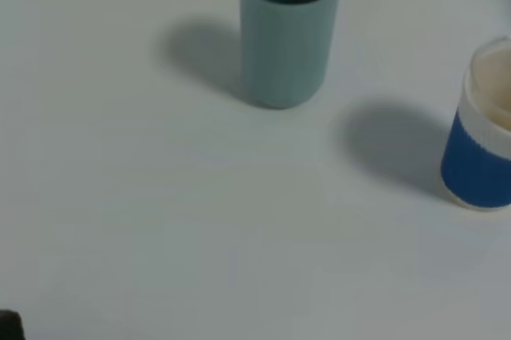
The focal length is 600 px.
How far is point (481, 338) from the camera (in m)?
0.35
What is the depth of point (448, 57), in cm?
46.2
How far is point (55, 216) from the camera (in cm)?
39.7
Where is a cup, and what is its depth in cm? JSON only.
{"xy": [289, 6], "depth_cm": 35.9}
